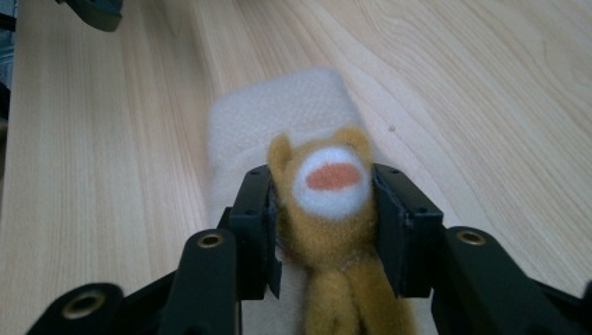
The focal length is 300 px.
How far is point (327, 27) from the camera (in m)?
0.221
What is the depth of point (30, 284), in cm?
16.1
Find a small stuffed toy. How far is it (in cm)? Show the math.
Pixel: (321, 176)
Endpoints: (287, 249), (375, 227)
Size in the image = sqrt((375 - 287)^2 + (249 - 227)^2) = 91 px
True size ≈ 2.6 cm
Depth = focal length * true size / size in the image = 300 * 2.6 / 91 = 8.6 cm
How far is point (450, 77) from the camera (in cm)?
19.3
